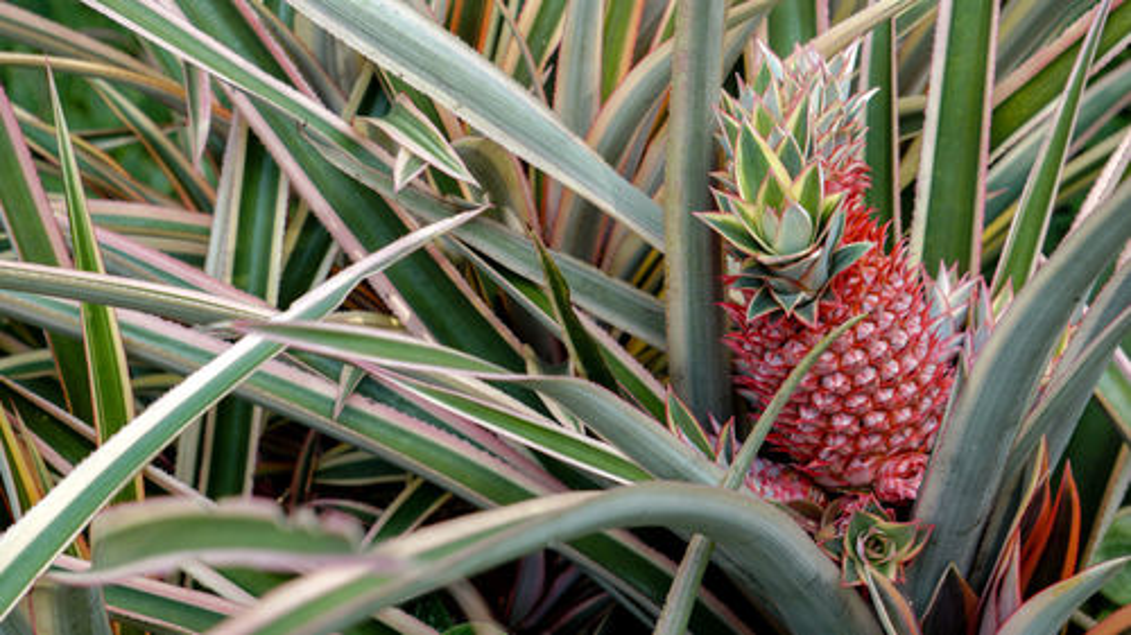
**Which is largest, the pineapple crown located at 790,179 or the pineapple located at 824,285?**
The pineapple

**Hey, how wide's the pineapple located at 824,285 in m?**
0.089m

**What's the distance to the pineapple located at 824,285 from the camera position in m?**
0.674m

**Tell me how far it is between the pineapple located at 824,285 and the pineapple crown located at 790,179. Use m.**
0.054m

